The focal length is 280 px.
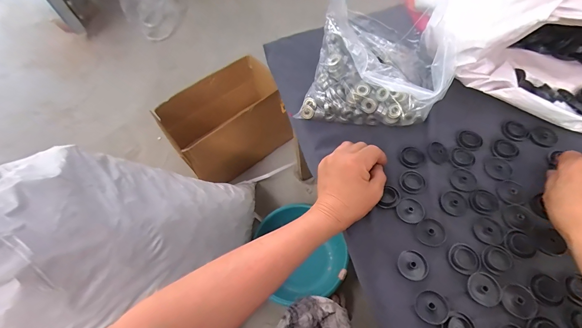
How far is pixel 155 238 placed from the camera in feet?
1.673

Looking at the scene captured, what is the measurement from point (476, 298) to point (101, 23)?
2010mm

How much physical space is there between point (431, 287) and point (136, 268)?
45.4 cm

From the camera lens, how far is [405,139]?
416mm

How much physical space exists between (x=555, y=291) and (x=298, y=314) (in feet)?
0.974

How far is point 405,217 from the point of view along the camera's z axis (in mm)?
358

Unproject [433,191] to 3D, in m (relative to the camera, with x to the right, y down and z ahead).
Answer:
(0.188, 0.036, 0.372)

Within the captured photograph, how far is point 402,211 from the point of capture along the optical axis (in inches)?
14.26

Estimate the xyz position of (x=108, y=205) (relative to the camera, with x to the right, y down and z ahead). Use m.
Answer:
(-0.307, 0.069, 0.475)

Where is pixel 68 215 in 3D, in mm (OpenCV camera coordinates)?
(-338, 78, 429)

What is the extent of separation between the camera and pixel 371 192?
0.340m

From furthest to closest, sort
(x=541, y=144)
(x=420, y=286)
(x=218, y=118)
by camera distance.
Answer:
(x=218, y=118), (x=541, y=144), (x=420, y=286)

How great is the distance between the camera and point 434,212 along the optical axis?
0.359 m

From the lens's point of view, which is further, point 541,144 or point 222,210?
point 222,210

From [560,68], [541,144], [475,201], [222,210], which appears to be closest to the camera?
[475,201]

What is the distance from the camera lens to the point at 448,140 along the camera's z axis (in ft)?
1.349

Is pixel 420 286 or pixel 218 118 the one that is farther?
pixel 218 118

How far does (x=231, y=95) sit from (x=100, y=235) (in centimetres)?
70.2

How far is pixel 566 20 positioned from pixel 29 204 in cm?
71.8

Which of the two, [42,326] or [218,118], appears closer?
[42,326]

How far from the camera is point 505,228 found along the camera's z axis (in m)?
0.341

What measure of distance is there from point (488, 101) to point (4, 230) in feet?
2.288

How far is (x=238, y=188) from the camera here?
0.798 metres
